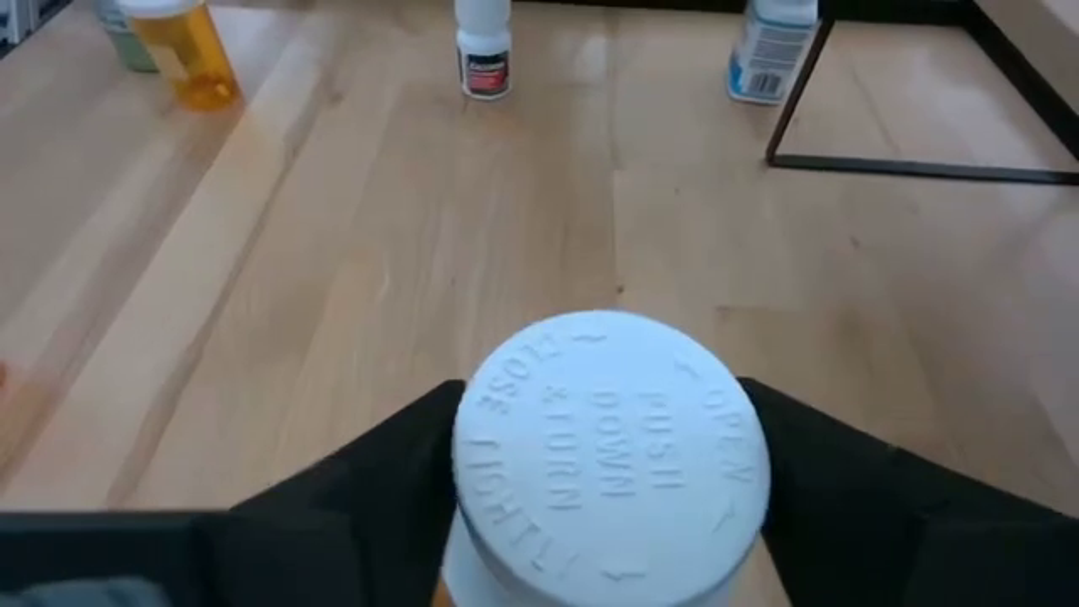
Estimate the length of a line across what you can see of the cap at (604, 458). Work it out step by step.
True size ≈ 4.8 cm
Endpoints: (454, 458), (767, 458)
Apparent size = 767 - 454 = 313 px
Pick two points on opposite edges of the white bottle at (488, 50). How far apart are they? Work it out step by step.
True size ≈ 3.2 cm
Endpoints: (457, 50), (509, 50)
Apparent size = 509 - 457 = 52 px
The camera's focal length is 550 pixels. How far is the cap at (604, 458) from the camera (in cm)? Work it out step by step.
Distance = focal length * true size / apparent size = 550 * 4.8 / 313 = 8.4 cm
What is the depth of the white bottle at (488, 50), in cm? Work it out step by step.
Distance = focal length * true size / apparent size = 550 * 3.2 / 52 = 33.8 cm
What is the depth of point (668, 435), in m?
0.085
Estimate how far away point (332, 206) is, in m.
0.297
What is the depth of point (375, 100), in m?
0.358
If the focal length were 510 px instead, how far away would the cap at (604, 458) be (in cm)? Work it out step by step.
Distance = focal length * true size / apparent size = 510 * 4.8 / 313 = 7.8 cm
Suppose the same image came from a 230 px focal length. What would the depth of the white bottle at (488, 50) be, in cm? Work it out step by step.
Distance = focal length * true size / apparent size = 230 * 3.2 / 52 = 14.2 cm
